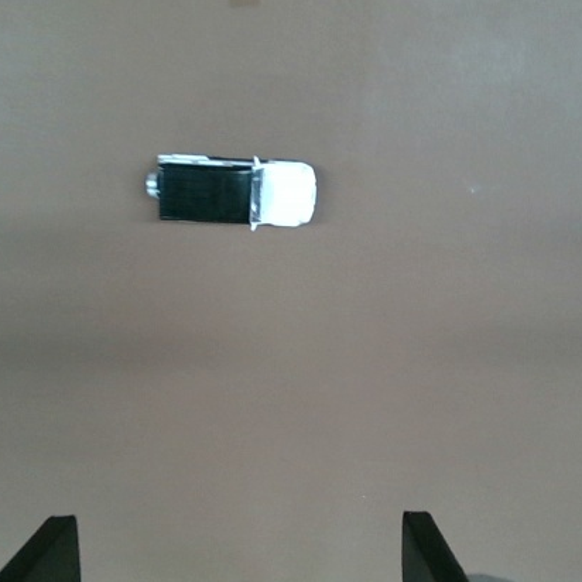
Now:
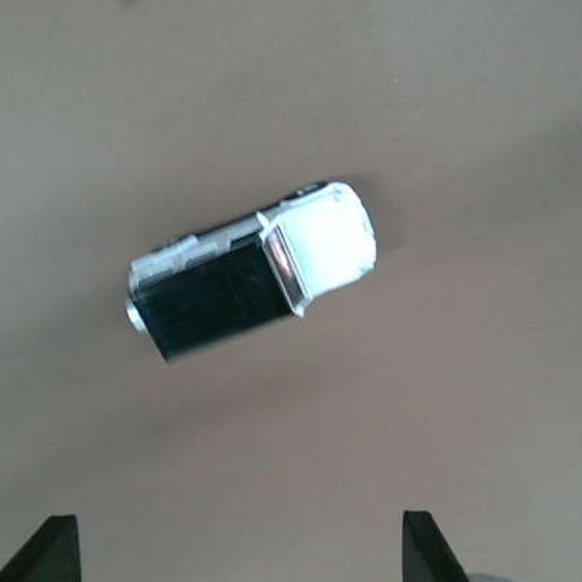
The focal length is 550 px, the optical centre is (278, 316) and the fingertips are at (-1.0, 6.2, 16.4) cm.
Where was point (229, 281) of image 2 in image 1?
[223, 186]
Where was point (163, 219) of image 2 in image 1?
[191, 138]
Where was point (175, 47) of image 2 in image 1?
[249, 42]
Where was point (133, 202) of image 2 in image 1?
[178, 119]
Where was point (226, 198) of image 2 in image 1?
[236, 144]
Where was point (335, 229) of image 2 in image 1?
[294, 188]
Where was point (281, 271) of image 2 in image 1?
[254, 197]
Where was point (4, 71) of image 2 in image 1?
[141, 2]
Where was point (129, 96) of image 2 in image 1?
[207, 56]
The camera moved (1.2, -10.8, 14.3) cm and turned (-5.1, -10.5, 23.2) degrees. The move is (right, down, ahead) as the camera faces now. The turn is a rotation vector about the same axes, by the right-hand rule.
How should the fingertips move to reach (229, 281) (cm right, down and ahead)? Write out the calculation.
Same point in image 1: (223, 186)
Lens distortion: small
Corrected for the turn = (223, 186) rotated by (5.1, 10.5, -23.2) degrees = (264, 149)
Shift in y = 149 - 281 = -132 px
Pixels from centre = 149 - 316 = -167 px
Depth = (focal length · move down - pixels from centre · move ahead) / shift = (550 · (-10.8) - (-167) · 14.3) / (-132) = (-5940 - (-2388.1)) / (-132) = -3551.9 / (-132) = 26.9 cm
Right of the camera = (x - centre x) · depth / focal length = (229 - 278) · 26.9 / 550 = -2.4 cm
Down from the camera = (y - centre y) · depth / focal length = (281 - 316) · 26.9 / 550 = -1.7 cm
From the fingertips = (right, down, depth) - fingertips = (-2.4, -1.7, 26.9) - (-1.0, 6.2, 16.4) = (-1.4, -7.9, 10.5) cm
Would the fingertips close on that exact spot? no
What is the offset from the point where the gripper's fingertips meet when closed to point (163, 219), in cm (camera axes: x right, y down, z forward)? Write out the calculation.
Same point in image 1: (191, 138)
Lens distortion: small
Corrected for the turn = (191, 138) rotated by (5.1, 10.5, -23.2) degrees = (216, 118)
Shift in y = 118 - 219 = -101 px
Pixels from centre = 118 - 316 = -198 px
Depth = (focal length · move down - pixels from centre · move ahead) / shift = (550 · (-10.8) - (-198) · 14.3) / (-101) = (-5940 - (-2831.4)) / (-101) = -3108.6 / (-101) = 30.8 cm
Right of the camera = (x - centre x) · depth / focal length = (163 - 278) · 30.8 / 550 = -6.4 cm
Down from the camera = (y - centre y) · depth / focal length = (219 - 316) · 30.8 / 550 = -5.4 cm
From the fingertips = (right, down, depth) - fingertips = (-6.4, -5.4, 30.8) - (-1.0, 6.2, 16.4) = (-5.4, -11.6, 14.4) cm
Would the fingertips close on that exact spot? no
